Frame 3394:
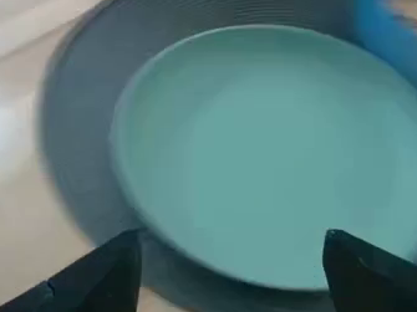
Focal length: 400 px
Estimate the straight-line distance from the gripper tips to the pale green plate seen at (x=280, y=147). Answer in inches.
6.5
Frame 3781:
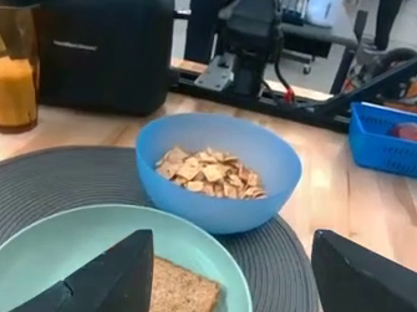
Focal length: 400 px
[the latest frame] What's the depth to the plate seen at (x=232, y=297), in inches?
12.4
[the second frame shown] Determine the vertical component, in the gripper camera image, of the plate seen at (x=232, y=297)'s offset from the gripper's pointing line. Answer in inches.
5.5 down
